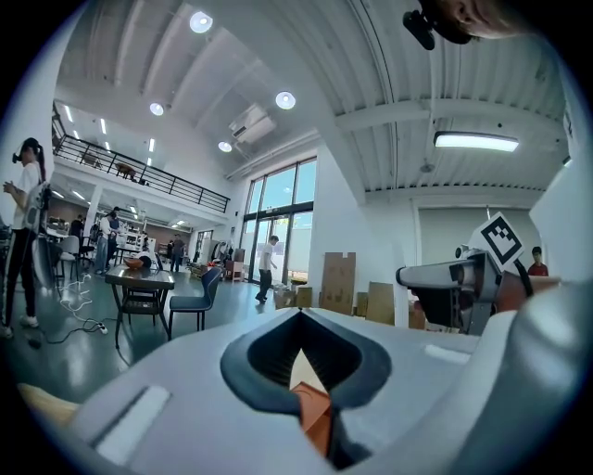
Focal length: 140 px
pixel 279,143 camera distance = 432.3cm
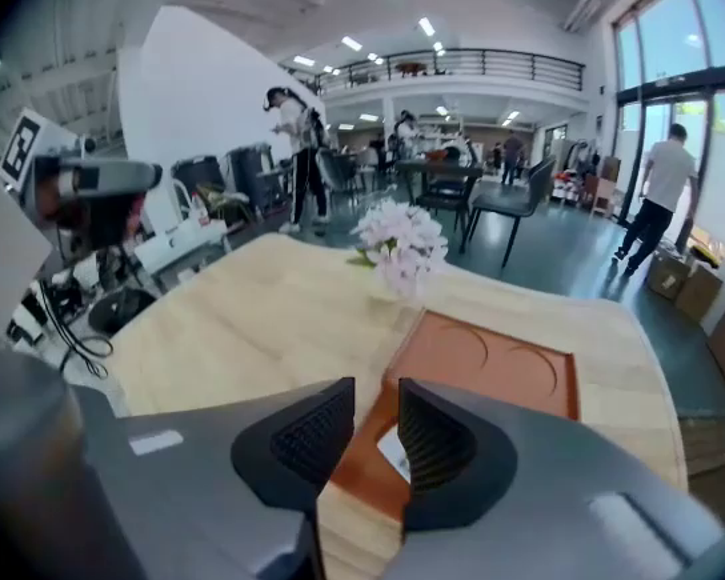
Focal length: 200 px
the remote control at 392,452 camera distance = 19.2cm
